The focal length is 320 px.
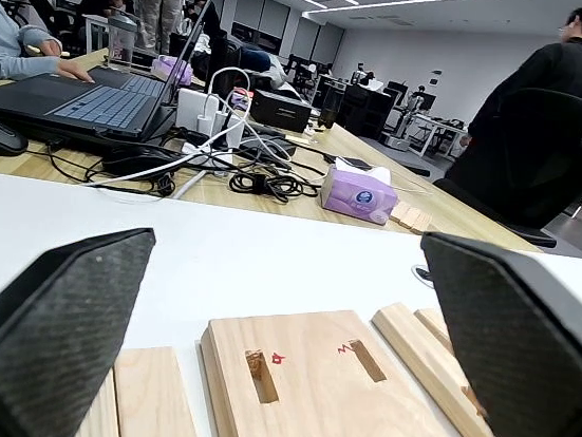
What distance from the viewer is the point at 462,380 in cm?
26.8

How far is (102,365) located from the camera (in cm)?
6.9

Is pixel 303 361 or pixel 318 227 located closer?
pixel 303 361

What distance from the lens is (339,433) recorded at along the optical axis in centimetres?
19.1

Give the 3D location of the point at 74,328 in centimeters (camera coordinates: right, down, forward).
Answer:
(-4.1, 2.1, 6.0)

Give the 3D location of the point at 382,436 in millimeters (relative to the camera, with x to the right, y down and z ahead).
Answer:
(58, 138, 197)

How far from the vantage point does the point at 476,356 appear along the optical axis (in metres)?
0.068

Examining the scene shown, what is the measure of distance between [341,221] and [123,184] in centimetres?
35.7

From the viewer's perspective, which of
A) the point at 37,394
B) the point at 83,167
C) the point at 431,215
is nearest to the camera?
the point at 37,394

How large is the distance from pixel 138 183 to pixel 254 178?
7.41 inches

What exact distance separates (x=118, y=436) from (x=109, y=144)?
436mm

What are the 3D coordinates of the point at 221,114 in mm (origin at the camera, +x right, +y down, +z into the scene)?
(-141, -209, 653)

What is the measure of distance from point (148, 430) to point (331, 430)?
0.343 feet

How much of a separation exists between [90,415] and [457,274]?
18.9 cm

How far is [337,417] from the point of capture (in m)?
0.200

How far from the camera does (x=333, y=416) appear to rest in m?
0.200

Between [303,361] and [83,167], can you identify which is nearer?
[303,361]

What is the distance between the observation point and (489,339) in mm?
64

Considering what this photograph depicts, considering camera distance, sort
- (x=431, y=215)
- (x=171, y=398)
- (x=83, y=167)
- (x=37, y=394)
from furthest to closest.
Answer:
(x=431, y=215)
(x=83, y=167)
(x=171, y=398)
(x=37, y=394)

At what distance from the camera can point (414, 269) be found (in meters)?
0.483

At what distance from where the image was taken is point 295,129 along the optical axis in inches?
46.45

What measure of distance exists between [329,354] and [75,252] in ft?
0.726

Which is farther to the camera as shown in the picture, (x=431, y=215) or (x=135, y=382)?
(x=431, y=215)
